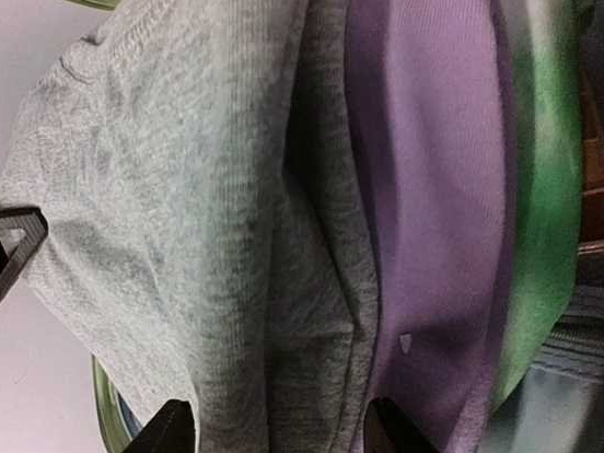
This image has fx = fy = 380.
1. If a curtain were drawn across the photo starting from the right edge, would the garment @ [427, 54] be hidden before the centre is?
Yes
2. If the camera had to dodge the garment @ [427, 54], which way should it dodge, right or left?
Left
